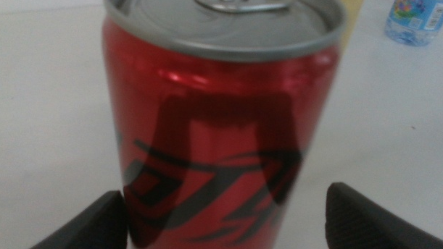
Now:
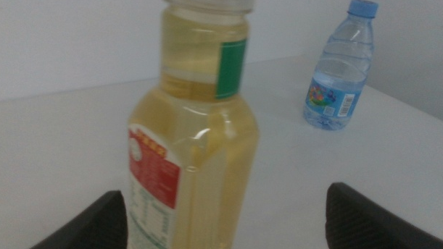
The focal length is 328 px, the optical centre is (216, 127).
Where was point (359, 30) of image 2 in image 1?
out of view
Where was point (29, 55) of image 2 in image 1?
out of view
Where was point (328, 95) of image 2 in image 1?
[417, 5]
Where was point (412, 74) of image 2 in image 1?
out of view
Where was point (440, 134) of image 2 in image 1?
out of view
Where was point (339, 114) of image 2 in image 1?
[426, 27]
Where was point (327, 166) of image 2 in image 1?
[408, 79]
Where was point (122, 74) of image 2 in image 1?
out of view
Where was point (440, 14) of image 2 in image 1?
out of view
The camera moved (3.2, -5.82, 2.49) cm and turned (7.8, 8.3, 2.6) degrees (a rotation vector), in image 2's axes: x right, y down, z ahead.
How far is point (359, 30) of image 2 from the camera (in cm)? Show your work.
Match in image 1: out of view, so can't triangulate
Depth by eye ≈ 38.5 cm
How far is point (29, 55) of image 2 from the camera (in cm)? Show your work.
Match in image 1: out of view, so can't triangulate
Depth by eye ≈ 39.5 cm
